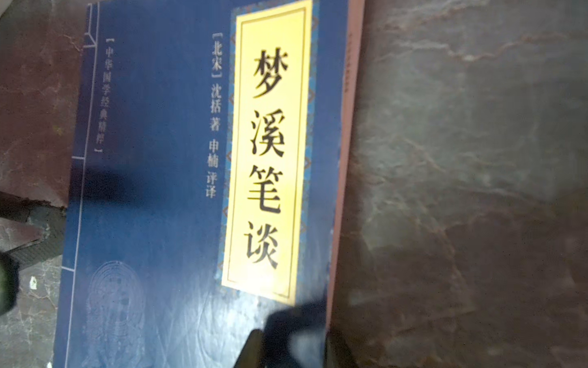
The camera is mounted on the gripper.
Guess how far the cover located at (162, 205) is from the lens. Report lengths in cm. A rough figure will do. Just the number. 11
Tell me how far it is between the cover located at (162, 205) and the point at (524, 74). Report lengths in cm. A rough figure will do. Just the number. 13
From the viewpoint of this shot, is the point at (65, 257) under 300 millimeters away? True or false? true
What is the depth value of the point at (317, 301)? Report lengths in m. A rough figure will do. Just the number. 0.09
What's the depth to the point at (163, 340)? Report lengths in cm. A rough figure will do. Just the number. 11
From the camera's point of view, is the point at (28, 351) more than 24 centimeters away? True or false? false
